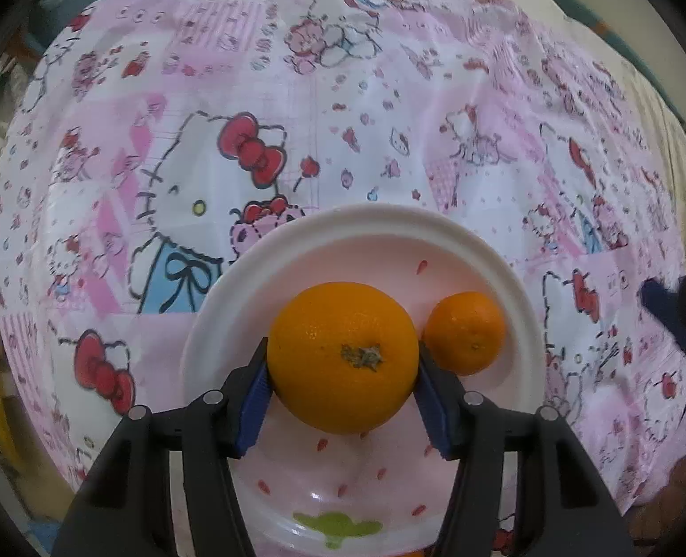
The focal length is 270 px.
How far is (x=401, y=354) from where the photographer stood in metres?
0.088

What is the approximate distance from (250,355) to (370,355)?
0.217 feet

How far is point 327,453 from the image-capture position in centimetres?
12.6

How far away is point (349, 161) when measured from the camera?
149 mm

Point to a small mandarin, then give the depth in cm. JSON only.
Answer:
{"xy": [465, 332], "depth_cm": 12.2}

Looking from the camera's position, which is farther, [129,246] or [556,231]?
[556,231]

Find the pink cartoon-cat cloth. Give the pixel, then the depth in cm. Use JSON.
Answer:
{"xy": [385, 123], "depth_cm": 15.6}

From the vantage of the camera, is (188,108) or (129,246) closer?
(129,246)

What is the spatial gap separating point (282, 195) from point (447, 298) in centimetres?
10.4

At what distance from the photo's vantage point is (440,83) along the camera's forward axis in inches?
7.27

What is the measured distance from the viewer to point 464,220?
16.2cm

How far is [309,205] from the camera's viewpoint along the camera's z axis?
143mm

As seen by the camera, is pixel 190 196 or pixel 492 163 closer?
pixel 190 196

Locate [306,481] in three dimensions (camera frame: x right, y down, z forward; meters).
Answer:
(-0.020, 0.110, 0.118)

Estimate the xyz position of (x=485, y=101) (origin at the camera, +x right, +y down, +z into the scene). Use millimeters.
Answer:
(129, -159, 184)

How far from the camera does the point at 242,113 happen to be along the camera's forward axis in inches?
5.85

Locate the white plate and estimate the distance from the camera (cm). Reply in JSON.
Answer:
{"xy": [234, 301], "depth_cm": 11.5}

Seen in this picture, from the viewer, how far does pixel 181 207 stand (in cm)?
13.1

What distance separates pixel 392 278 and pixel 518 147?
0.561ft
